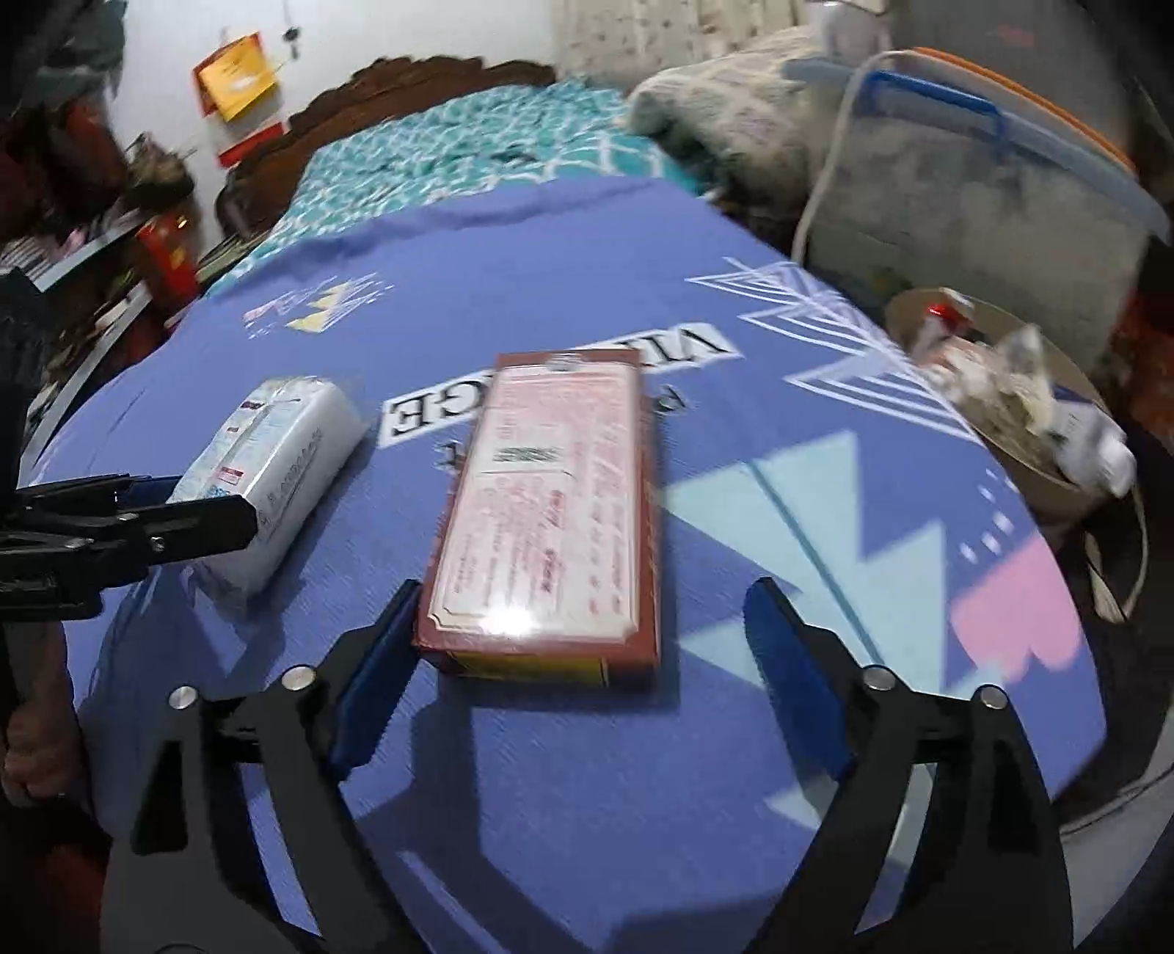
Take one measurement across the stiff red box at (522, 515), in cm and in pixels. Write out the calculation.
Actual size ≈ 5.5 cm
Endpoints: (447, 516), (655, 514)
Size in the image = √((655 − 447)² + (516 − 514)²) = 208 px
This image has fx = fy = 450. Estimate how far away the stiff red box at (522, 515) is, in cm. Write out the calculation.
Depth = focal length × actual size ÷ size in the image = 450 × 5.5 ÷ 208 = 11.9 cm
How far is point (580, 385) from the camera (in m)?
0.149
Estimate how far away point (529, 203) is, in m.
0.425
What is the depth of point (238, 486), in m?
0.116
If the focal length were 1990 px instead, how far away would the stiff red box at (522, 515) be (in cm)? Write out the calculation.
Depth = focal length × actual size ÷ size in the image = 1990 × 5.5 ÷ 208 = 52.6 cm
